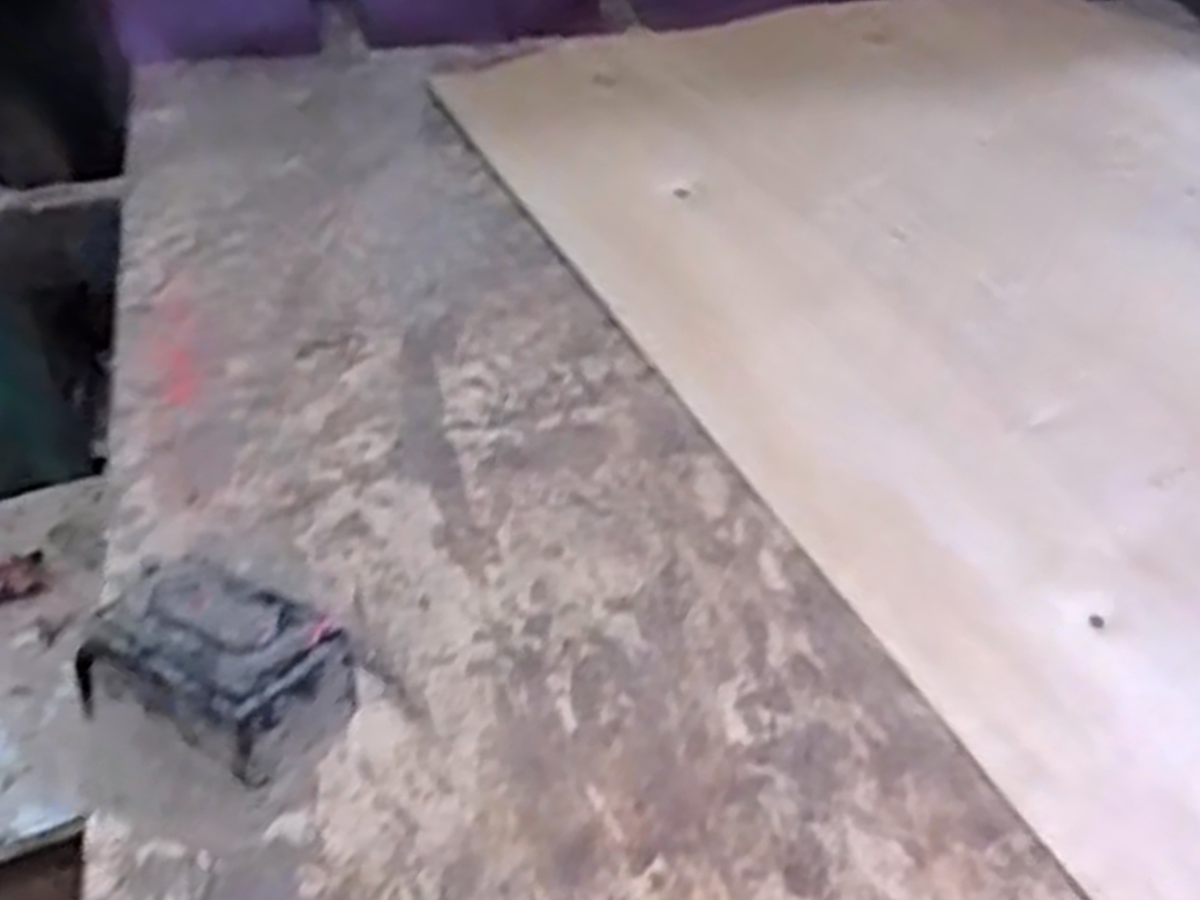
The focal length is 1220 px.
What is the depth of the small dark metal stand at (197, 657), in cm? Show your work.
Edge pixels: (110, 602), (347, 705)
True size ≈ 13.2 cm
Apparent size = √((347 − 110)² + (705 − 602)²) = 258 px
Distance = focal length × true size ÷ apparent size = 1220 × 13.2 ÷ 258 = 62.4 cm
